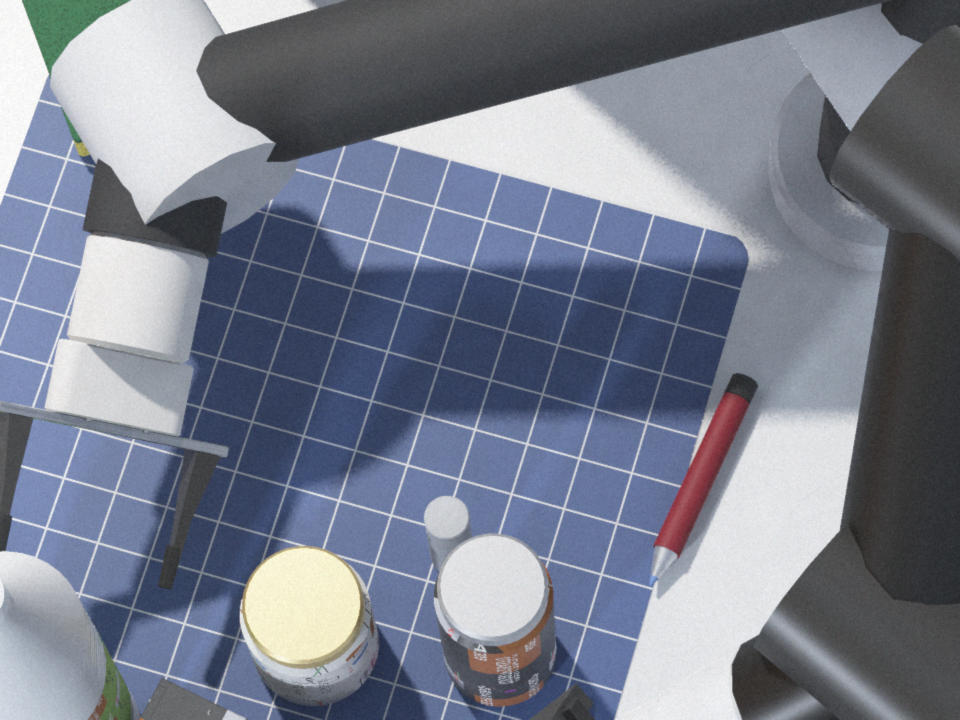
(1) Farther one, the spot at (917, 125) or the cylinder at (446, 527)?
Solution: cylinder at (446, 527)
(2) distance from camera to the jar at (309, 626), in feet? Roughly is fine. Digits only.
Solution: 6
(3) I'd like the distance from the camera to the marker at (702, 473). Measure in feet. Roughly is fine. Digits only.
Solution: 7
